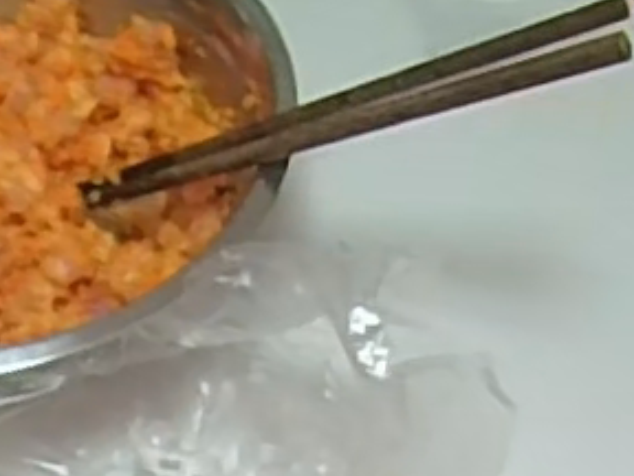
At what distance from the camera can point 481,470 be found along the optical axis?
1.198ft

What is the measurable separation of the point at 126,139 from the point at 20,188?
0.178 ft

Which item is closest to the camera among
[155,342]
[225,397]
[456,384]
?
[456,384]

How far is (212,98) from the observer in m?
0.51

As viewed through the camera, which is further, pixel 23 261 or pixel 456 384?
pixel 23 261

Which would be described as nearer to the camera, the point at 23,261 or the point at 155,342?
the point at 155,342

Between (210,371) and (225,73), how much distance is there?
0.12 meters

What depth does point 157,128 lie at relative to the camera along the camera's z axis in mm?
509

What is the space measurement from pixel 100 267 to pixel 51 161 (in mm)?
56

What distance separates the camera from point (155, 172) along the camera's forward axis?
460 millimetres

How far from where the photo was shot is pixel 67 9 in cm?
53.1

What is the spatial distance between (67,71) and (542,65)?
0.21 metres

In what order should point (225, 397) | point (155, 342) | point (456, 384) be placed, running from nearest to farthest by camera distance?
point (456, 384)
point (155, 342)
point (225, 397)

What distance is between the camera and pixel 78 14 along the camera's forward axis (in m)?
0.54

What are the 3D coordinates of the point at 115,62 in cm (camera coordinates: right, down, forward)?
(-7.9, -6.9, 51.4)

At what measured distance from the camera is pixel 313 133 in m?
0.43

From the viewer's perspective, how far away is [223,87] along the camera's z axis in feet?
1.66

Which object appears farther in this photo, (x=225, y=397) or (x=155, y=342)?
(x=225, y=397)

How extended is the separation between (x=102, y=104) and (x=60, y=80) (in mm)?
19

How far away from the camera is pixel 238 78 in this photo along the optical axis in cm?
49.6

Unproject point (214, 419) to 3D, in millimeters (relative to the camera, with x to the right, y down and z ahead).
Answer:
(-36, 63, 451)

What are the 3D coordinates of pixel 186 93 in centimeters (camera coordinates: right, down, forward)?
(-5.2, -5.7, 51.8)

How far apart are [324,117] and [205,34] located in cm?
10.2
